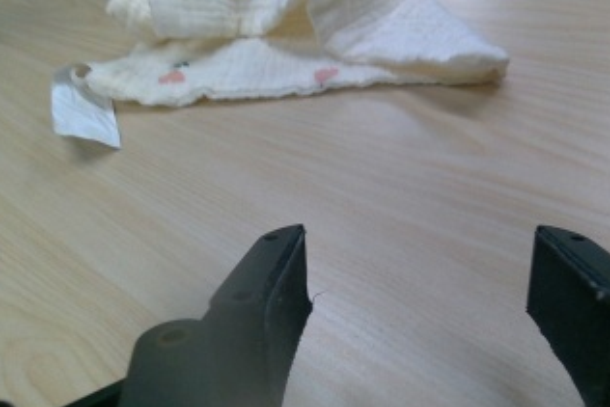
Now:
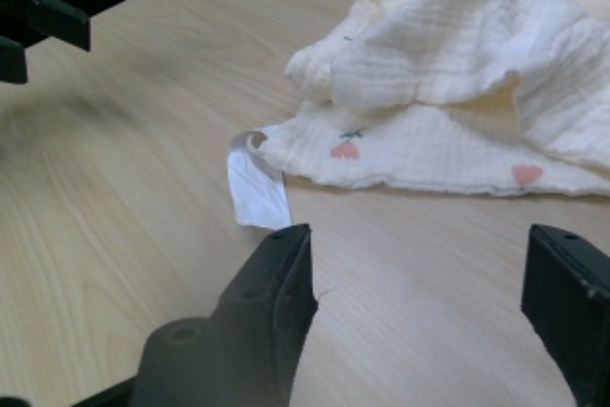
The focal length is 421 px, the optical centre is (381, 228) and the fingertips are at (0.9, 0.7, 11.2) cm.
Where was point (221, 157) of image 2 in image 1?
[46, 93]
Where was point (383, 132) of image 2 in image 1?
[208, 60]
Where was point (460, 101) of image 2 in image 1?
[273, 26]
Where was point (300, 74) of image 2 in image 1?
[123, 13]
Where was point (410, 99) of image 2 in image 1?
[233, 33]
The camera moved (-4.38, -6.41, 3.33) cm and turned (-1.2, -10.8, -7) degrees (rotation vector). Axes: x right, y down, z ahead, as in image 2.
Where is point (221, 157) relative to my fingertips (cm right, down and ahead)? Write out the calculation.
In image 1: (46, 93)
Lens distortion: small
With the camera's turn undone = (46, 93) rotated by (1.2, 10.8, 7) degrees = (174, 68)
Disparity in y = 68 - 157 = -89 px
Pixels from centre = 68 - 228 = -160 px
Depth = (focal length × move down - pixels from centre × move ahead) / disparity = (421 × (-6.41) - (-160) × 3.33) / (-89) = (-2698.61 - (-532.8)) / (-89) = -2165.81 / (-89) = 24.3 cm
Right of the camera = (x - centre x) × depth / focal length = (221 - 381) × 24.3 / 421 = -9.2 cm
Down from the camera = (y - centre y) × depth / focal length = (157 - 228) × 24.3 / 421 = -4.1 cm
From the fingertips = (right, down, depth) - fingertips = (-9.2, -4.1, 24.3) - (0.9, 0.7, 11.2) = (-10.1, -4.8, 13.1) cm
If I closed now, would that point be between the fingertips? no
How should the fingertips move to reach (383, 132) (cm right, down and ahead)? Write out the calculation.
In image 1: (208, 60)
Lens distortion: small
With the camera's turn undone = (208, 60) rotated by (1.2, 10.8, 7) degrees = (315, 44)
Disparity in y = 44 - 132 = -88 px
Pixels from centre = 44 - 228 = -184 px
Depth = (focal length × move down - pixels from centre × move ahead) / disparity = (421 × (-6.41) - (-184) × 3.33) / (-88) = (-2698.61 - (-612.72)) / (-88) = -2085.89 / (-88) = 23.7 cm
Right of the camera = (x - centre x) × depth / focal length = (383 - 381) × 23.7 / 421 = 0.1 cm
Down from the camera = (y - centre y) × depth / focal length = (132 - 228) × 23.7 / 421 = -5.4 cm
From the fingertips = (right, down, depth) - fingertips = (0.1, -5.4, 23.7) - (0.9, 0.7, 11.2) = (-0.8, -6.1, 12.5) cm
If I closed now, would that point be between the fingertips? no
